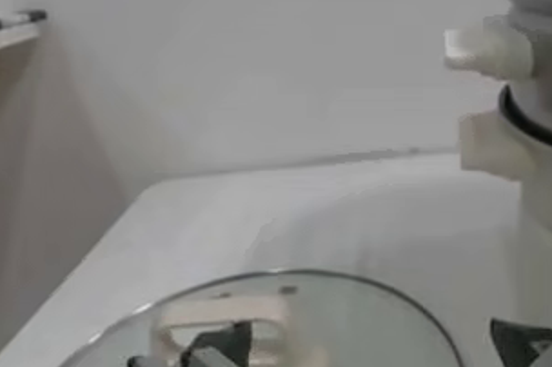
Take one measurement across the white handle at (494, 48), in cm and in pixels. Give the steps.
True size ≈ 4.6 cm
Edge pixels: (445, 48), (531, 48)
Size in the image = 531 − 445 = 86 px
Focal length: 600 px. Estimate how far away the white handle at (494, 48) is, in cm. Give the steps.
Distance = focal length × true size ÷ size in the image = 600 × 4.6 ÷ 86 = 32.1 cm
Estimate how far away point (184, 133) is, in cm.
72.6
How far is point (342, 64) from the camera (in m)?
0.681
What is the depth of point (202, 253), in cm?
55.6
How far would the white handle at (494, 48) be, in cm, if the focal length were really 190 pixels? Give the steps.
Distance = focal length × true size ÷ size in the image = 190 × 4.6 ÷ 86 = 10.2 cm
